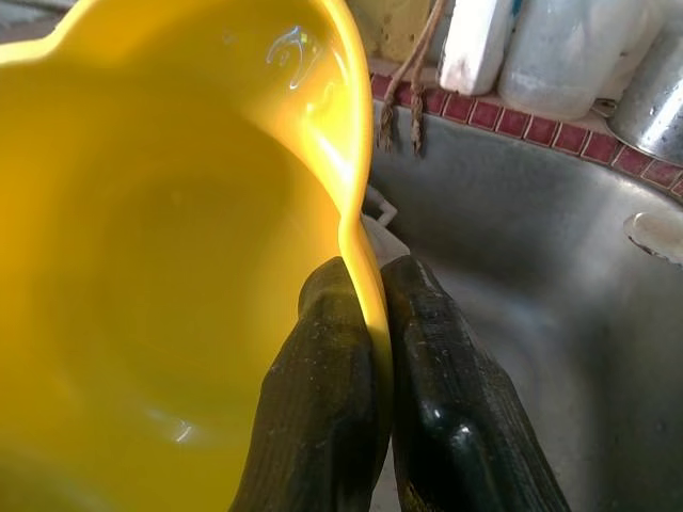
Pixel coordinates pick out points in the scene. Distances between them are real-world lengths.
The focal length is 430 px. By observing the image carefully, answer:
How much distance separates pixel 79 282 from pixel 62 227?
1.7 cm

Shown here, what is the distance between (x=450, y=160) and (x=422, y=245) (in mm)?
82

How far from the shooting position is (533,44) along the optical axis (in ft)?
0.957

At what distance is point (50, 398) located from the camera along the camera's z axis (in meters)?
0.123

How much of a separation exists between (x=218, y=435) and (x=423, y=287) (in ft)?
0.313

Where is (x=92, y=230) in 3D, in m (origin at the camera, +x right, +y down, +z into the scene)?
(-0.072, -0.005, 0.122)

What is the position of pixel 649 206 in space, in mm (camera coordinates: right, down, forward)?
(194, -27, 272)

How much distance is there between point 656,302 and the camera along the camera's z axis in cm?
25.6

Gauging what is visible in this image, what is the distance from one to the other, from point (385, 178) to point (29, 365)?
280 millimetres

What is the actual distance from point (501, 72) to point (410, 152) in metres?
0.085

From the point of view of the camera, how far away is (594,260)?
30.6cm

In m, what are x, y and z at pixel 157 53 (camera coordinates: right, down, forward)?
(-0.034, -0.036, 0.079)

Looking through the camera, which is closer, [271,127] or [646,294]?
[271,127]

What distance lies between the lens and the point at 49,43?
0.211ft

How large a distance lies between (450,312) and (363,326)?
0.047ft

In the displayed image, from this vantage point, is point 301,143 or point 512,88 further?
point 512,88

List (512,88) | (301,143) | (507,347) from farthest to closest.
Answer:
1. (507,347)
2. (512,88)
3. (301,143)

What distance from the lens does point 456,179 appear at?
0.336 metres

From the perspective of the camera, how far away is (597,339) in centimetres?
30.3

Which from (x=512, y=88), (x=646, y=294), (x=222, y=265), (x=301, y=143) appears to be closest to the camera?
(x=301, y=143)

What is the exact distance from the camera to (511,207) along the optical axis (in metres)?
0.331

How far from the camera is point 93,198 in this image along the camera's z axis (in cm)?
11.8

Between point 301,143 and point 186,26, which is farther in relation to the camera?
point 301,143
